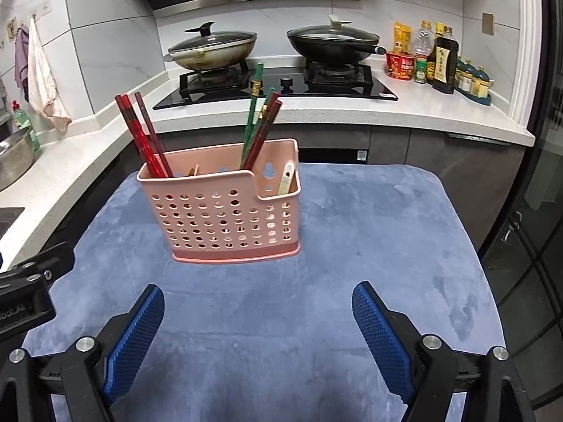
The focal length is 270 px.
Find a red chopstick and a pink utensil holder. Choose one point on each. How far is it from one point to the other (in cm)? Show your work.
Red chopstick: pixel (270, 119), depth ~ 24.2 cm
Pink utensil holder: pixel (221, 215), depth ~ 31.9 cm
Gap in the image plane ~ 10.5 cm
Depth gap = 31.9 - 24.2 = 7.7 cm
Distance = sqrt(gap in the image plane**2 + depth gap**2) = sqrt(10.5**2 + 7.7**2) = 13.0 cm
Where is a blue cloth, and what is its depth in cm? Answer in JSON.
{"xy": [260, 387], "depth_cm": 24.5}
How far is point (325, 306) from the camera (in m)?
0.309
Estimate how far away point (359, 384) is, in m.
0.231
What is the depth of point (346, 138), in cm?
68.8
